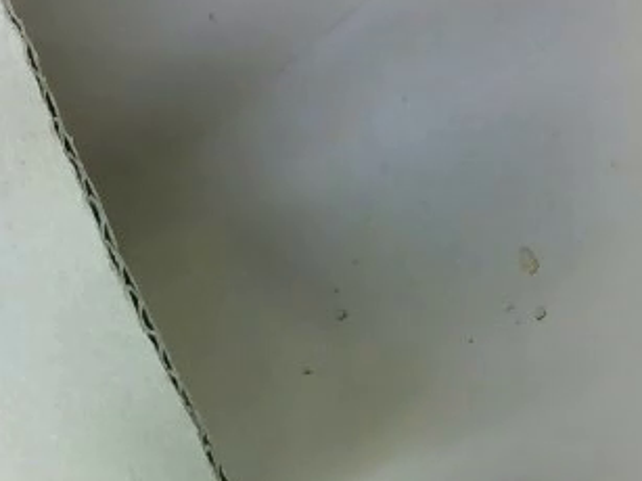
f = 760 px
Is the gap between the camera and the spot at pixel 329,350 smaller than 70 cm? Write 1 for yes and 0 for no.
1
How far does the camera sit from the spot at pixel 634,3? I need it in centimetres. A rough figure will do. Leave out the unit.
28
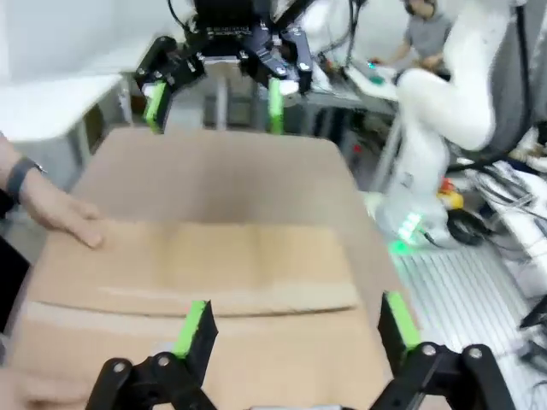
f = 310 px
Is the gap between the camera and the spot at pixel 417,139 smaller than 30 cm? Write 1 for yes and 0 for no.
0
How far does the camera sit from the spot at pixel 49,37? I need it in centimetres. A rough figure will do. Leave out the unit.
139
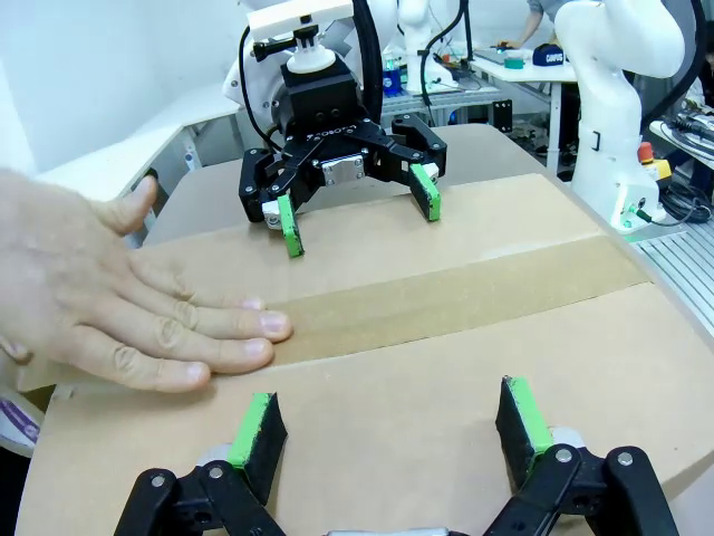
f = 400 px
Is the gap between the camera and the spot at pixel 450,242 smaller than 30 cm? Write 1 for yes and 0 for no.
1
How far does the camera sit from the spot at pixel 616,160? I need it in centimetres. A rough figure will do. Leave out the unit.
55
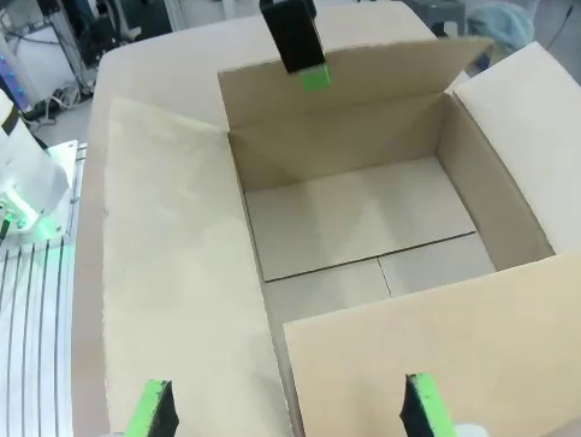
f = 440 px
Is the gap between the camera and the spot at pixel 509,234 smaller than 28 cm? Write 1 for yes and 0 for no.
0
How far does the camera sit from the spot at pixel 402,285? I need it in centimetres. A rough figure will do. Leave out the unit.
43
